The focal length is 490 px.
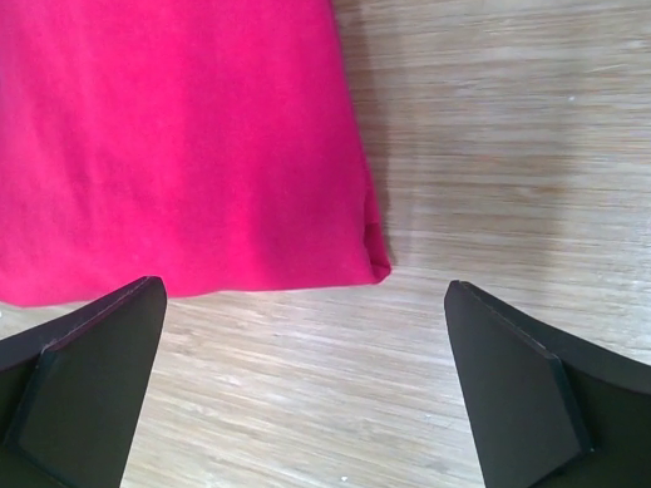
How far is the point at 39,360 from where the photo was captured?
8.3cm

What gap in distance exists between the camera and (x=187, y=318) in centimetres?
26.6

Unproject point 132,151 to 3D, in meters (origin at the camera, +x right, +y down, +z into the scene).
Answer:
(-0.088, -0.042, 0.219)

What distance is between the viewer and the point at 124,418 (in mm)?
120

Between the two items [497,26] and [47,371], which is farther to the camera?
[497,26]

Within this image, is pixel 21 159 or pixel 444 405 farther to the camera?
pixel 21 159

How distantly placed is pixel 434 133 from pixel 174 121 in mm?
110

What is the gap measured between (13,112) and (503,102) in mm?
229

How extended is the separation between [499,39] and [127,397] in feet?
0.55

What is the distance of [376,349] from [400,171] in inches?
3.15

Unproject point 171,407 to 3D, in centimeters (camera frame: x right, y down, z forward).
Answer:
(-9.0, 9.5, 28.6)

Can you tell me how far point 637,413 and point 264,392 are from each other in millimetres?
210

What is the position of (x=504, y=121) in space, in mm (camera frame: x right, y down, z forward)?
(66, -45, 181)

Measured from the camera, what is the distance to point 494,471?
113mm

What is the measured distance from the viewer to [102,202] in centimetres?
22.8

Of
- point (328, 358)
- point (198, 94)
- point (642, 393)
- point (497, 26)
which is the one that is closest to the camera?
point (642, 393)

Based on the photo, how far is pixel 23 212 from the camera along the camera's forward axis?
24.4 cm

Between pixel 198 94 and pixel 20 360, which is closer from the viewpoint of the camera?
pixel 20 360

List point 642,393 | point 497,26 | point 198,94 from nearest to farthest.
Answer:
point 642,393 < point 497,26 < point 198,94

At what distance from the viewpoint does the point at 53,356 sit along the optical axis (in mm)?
86

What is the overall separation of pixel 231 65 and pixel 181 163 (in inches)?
1.86

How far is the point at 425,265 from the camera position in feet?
0.67

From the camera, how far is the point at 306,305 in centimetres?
23.3
